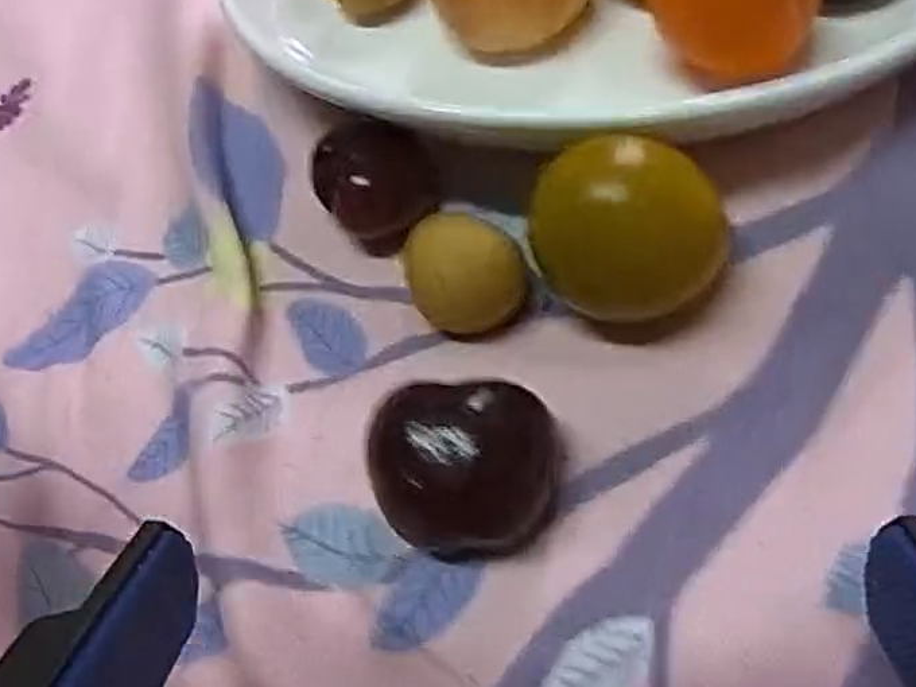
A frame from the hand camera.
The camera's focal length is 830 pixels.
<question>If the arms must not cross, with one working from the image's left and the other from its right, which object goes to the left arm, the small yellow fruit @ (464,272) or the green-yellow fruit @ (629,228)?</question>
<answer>The small yellow fruit.</answer>
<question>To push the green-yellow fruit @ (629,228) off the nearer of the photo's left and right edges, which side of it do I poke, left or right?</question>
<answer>Left.</answer>
